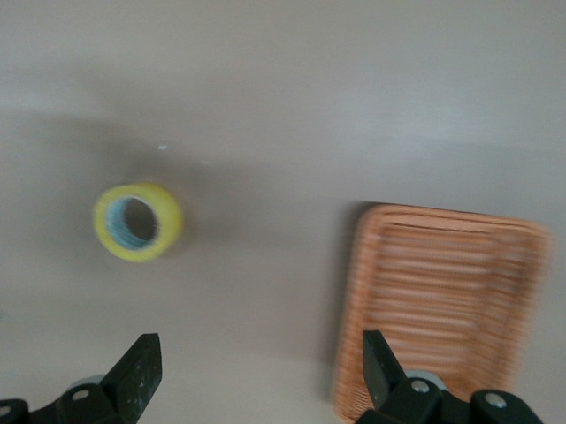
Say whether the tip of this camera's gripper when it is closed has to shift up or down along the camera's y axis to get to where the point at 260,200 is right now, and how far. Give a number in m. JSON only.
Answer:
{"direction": "up", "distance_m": 0.078}

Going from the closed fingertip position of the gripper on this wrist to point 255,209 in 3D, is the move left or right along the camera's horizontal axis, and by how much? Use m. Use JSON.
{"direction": "left", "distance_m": 0.034}

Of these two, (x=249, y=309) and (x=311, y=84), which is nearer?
(x=311, y=84)

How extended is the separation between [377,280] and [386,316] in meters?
0.061

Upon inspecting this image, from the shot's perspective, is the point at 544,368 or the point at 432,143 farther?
the point at 544,368

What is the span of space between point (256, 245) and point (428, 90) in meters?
0.327

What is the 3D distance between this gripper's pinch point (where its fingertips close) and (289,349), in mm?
420

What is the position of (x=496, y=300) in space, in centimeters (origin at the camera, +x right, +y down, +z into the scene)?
(31.0, 12.8, 49.8)

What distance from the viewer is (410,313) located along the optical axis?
1.716 ft

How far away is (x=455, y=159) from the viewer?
18.95 inches

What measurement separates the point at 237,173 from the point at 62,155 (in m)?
0.264

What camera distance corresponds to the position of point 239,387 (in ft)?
1.872

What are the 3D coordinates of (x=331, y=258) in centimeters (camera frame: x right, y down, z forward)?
(6.9, 6.8, 51.7)

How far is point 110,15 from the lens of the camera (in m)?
0.461

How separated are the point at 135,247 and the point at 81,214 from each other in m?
0.117

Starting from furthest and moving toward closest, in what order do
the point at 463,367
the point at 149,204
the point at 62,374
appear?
the point at 62,374, the point at 463,367, the point at 149,204

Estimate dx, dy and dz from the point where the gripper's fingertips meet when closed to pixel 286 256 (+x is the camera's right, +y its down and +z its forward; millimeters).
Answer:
(12, 6, 357)

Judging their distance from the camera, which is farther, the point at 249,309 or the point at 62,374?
the point at 62,374

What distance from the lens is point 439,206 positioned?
49.6cm

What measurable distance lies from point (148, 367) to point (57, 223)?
0.496m

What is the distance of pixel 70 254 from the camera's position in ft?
1.762

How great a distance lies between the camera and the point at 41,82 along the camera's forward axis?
484mm

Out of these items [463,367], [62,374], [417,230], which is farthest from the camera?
[62,374]

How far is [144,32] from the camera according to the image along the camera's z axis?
46.3cm

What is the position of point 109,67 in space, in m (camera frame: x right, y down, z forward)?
(-0.247, -0.205, 0.475)

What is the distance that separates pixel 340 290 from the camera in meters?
0.526

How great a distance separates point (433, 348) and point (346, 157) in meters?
0.331
